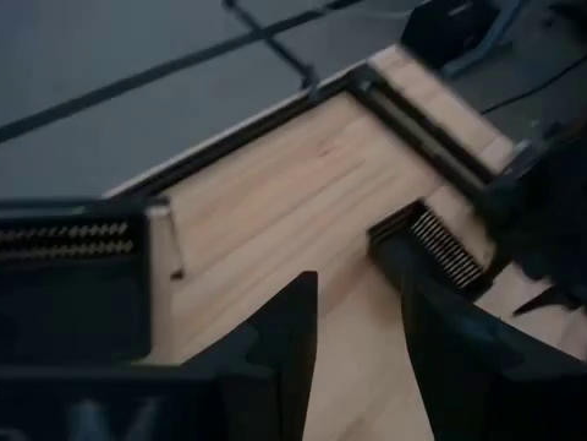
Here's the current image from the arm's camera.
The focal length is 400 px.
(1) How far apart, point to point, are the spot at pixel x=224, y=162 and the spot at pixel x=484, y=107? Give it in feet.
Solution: Around 6.3 feet, point to point.
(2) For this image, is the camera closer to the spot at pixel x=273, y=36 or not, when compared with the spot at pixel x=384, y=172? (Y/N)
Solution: N.
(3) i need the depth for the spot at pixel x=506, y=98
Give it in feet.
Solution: Close to 7.0 feet.
